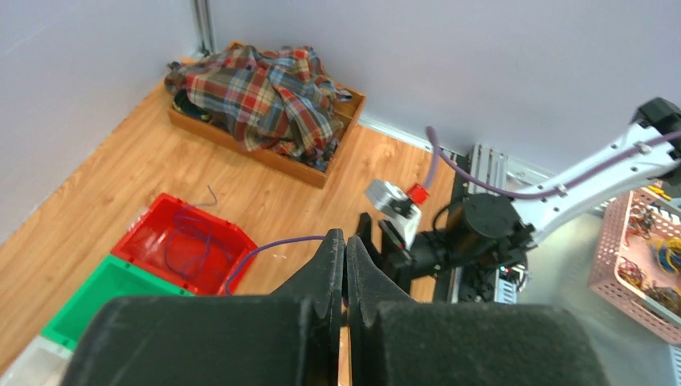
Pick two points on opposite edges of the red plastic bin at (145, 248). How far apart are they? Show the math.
Real size ≈ 16.9 cm
Opposite edges: (137, 222), (234, 269)
Size in the image = √((234 − 137)² + (269 − 222)²) = 108 px
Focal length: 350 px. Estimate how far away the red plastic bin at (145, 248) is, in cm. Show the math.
Depth = focal length × real size ÷ size in the image = 350 × 16.9 ÷ 108 = 54.8 cm
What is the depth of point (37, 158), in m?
0.55
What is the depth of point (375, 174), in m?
0.77
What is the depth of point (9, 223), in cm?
54.6
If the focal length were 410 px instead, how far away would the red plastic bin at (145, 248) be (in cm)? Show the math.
Depth = focal length × real size ÷ size in the image = 410 × 16.9 ÷ 108 = 64.2 cm
